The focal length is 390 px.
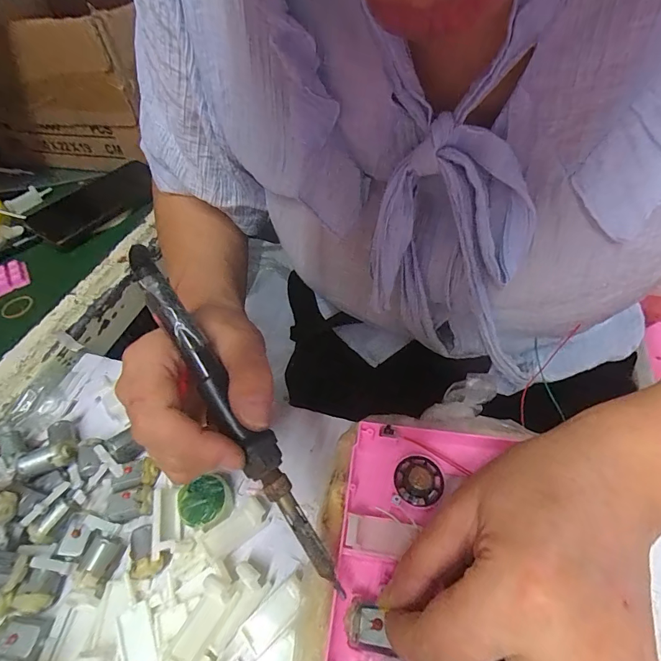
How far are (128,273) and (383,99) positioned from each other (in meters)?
0.33

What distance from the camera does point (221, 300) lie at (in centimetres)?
26.8

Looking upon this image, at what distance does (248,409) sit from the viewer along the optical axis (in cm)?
17.5

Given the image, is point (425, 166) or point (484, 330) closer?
point (425, 166)

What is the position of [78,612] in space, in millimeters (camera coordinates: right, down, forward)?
(-147, 165, 227)

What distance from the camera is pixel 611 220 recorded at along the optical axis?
0.604 ft

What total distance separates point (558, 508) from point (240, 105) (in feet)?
0.83

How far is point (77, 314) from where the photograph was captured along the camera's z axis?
37.4cm

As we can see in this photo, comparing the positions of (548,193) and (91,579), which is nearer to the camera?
(548,193)

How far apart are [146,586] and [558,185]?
1.054 ft

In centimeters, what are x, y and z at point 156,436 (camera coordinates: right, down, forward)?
(-7.4, 4.5, 16.4)

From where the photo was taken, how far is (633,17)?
14.2cm

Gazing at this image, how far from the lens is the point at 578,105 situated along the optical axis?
6.57 inches

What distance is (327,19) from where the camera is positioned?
17.7cm

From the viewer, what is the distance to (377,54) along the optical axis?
0.18 metres

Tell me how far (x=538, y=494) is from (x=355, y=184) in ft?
0.58

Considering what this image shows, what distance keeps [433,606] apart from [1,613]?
0.25m

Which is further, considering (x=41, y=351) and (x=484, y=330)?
(x=41, y=351)

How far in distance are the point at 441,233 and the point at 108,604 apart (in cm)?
29.5

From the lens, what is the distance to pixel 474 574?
5.41 inches

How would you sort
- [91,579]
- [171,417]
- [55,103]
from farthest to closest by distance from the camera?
[55,103], [91,579], [171,417]

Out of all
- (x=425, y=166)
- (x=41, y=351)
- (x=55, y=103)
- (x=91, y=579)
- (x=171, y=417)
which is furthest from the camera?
(x=55, y=103)

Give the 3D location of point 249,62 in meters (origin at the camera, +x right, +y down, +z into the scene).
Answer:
(-0.043, -0.143, 0.207)
